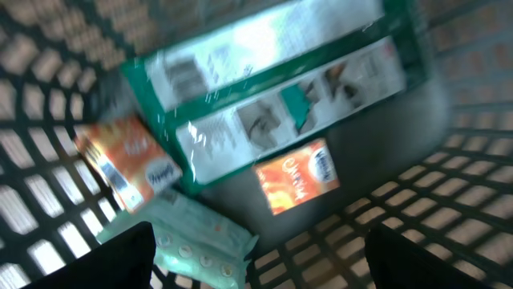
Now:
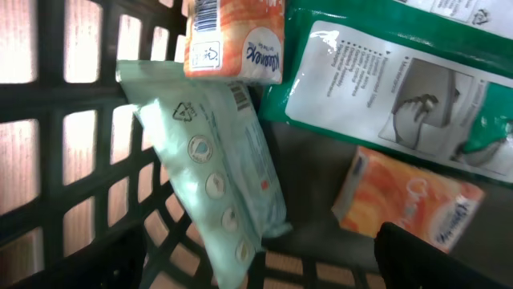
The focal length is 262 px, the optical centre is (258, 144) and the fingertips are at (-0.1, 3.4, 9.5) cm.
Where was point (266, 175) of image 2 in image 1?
[215, 221]
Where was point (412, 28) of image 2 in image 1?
[222, 98]
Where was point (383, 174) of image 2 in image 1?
[269, 173]
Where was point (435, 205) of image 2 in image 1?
[306, 165]
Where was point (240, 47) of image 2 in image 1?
[145, 182]
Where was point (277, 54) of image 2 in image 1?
[168, 165]
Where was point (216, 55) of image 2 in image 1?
[137, 196]
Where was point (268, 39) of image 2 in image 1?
[156, 164]
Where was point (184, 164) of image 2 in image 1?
[162, 254]
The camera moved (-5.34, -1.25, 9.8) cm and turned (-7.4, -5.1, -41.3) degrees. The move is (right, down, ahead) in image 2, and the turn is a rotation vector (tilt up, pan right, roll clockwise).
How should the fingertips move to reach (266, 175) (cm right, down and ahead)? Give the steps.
Match in image 1: (215, 221)
Lens distortion: small
With the camera's turn undone = (215, 221) rotated by (7.4, 5.1, 41.3) degrees = (210, 150)
Parallax in x = 210 − 266 = -56 px
Pixels from centre = 210 − 258 = -48 px
Depth = (focal length × move right − pixels from centre × move ahead) / parallax = (262 × (-5.34) − (-48) × 9.8) / (-56) = (-1399.08 − (-470.4)) / (-56) = -928.68 / (-56) = 16.6 cm
Right of the camera = (x − centre x) × depth / focal length = (266 − 258) × 16.6 / 262 = 0.5 cm
Down from the camera = (y − centre y) × depth / focal length = (175 − 144) × 16.6 / 262 = 2.0 cm
From the fingertips = (right, down, depth) − fingertips = (0.5, 2.0, 16.6) − (-0.1, 3.4, 9.5) = (0.6, -1.4, 7.1) cm
Is that point where the fingertips would close? no
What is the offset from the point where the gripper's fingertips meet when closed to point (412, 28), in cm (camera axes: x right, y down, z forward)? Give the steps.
Match in image 1: (222, 98)
Lens distortion: small
With the camera's turn undone = (222, 98) rotated by (7.4, 5.1, 41.3) degrees = (295, 60)
Parallax in x = 295 − 412 = -117 px
Pixels from centre = 295 − 258 = 37 px
Depth = (focal length × move right − pixels from centre × move ahead) / parallax = (262 × (-5.34) − 37 × 9.8) / (-117) = (-1399.08 − 362.6) / (-117) = -1761.68 / (-117) = 15.1 cm
Right of the camera ≈ 9.1 cm
Down from the camera ≈ -6.8 cm
From the fingertips = (right, down, depth) − fingertips = (9.1, -6.8, 15.1) − (-0.1, 3.4, 9.5) = (9.2, -10.2, 5.6) cm
Is that point where the fingertips would close? no
